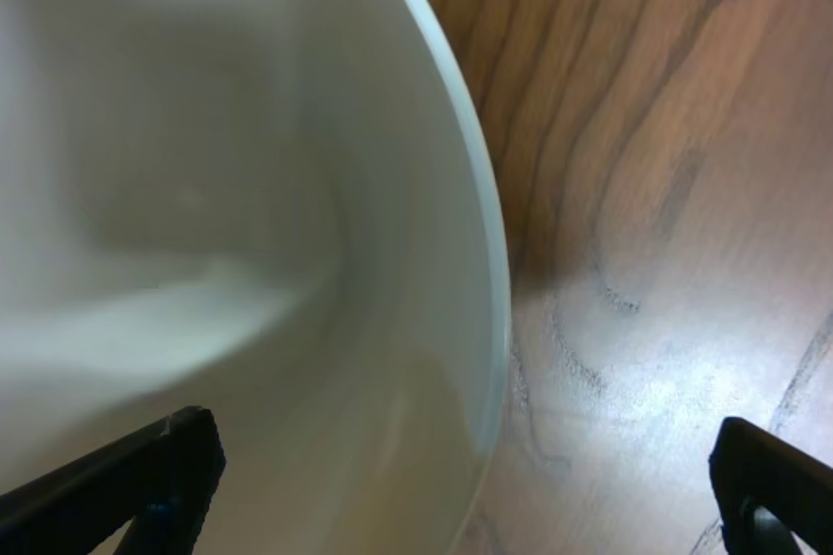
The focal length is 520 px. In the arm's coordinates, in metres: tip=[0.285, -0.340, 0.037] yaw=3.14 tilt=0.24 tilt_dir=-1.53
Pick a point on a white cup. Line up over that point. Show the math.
White cup: pixel (232, 240)
Spot straight below the gripper: (460, 360)
Offset right in the picture ≈ -0.061 m
Offset up in the picture ≈ 0.033 m
Picture right, in the arm's axes = (cos(yaw), sin(yaw)) = (cos(3.14), sin(3.14)) = (-1.000, 0.002)
Picture up, in the arm's axes = (-sin(yaw), cos(yaw)) = (-0.002, -1.000)
Move = offset right * picture right + offset up * picture up = -0.061 * (-1.000, 0.002) + 0.033 * (-0.002, -1.000) = (0.061, -0.033) m
Goal = tip + move = (0.285, -0.340) + (0.061, -0.033) = (0.346, -0.373) m
Length of the move = sqrt(0.061^2 + (-0.033)^2) = 0.069 m
Lined up before the move (within 0.02 m)? 0.069 >= 0.02, so no
